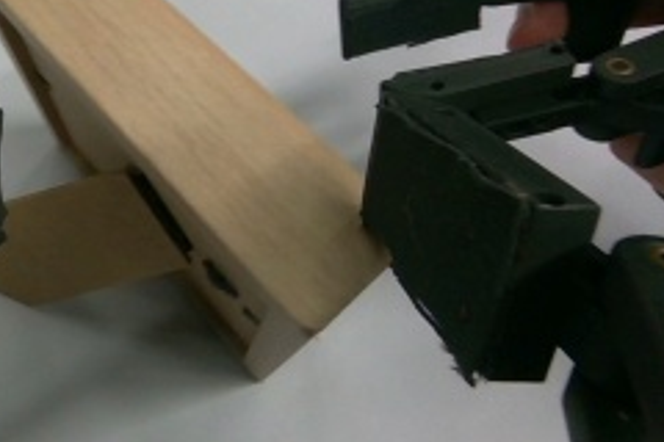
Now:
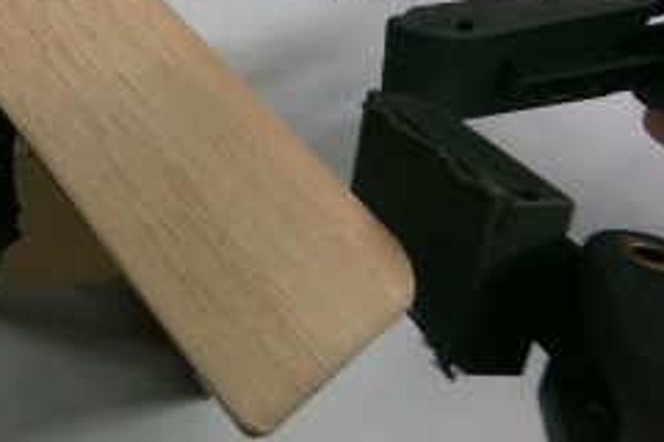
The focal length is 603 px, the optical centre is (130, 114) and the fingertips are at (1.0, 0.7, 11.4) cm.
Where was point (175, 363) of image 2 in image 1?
[227, 350]
